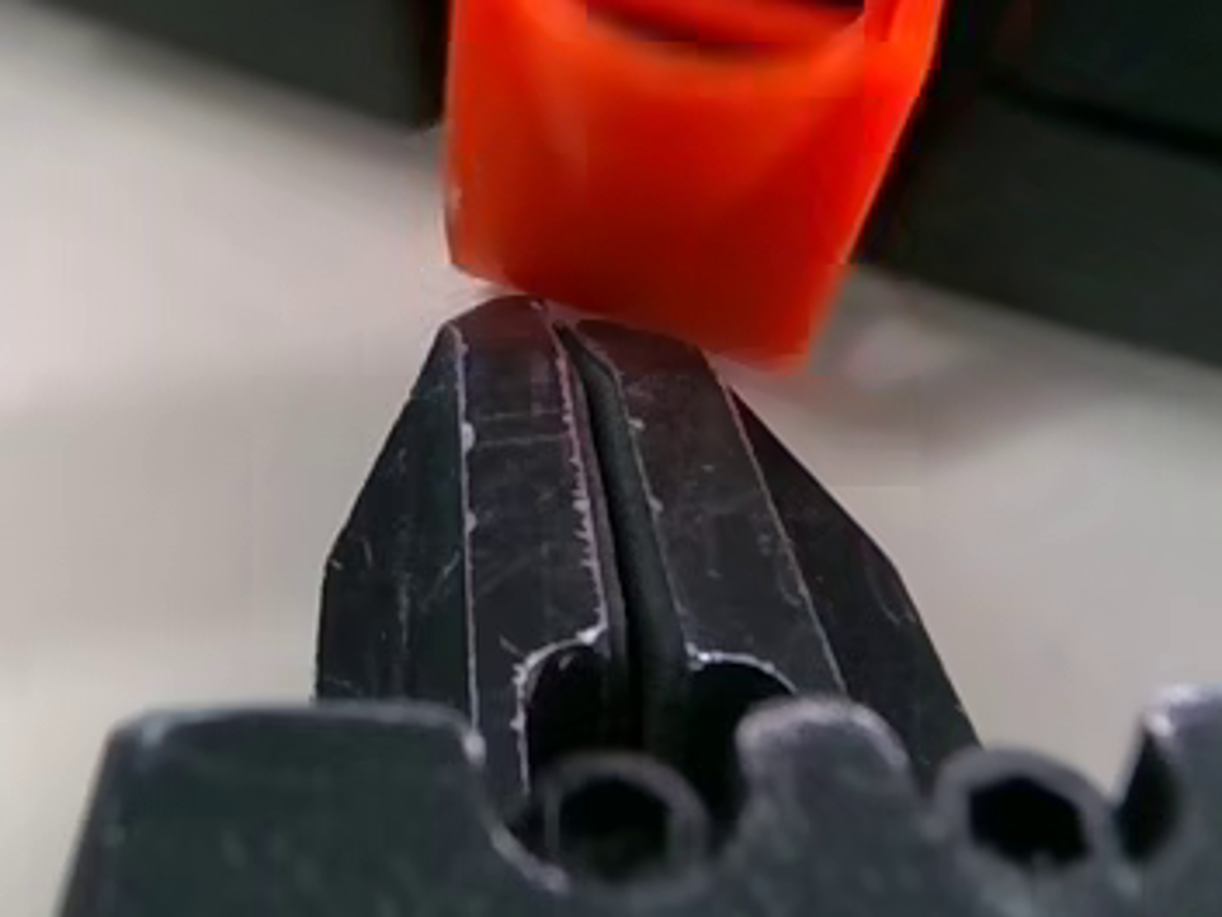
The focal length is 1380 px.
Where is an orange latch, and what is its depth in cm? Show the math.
Pixel: (682, 116)
Edge pixels: (450, 9), (907, 129)
Size in pixels = sqrt((907 - 450)**2 + (129 - 9)**2) = 472 px
Actual size ~ 2.7 cm
Distance from the camera = focal length * actual size / size in pixels = 1380 * 2.7 / 472 = 7.9 cm
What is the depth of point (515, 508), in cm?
6.8
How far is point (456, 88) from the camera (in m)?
0.088
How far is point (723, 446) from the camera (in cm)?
7.4
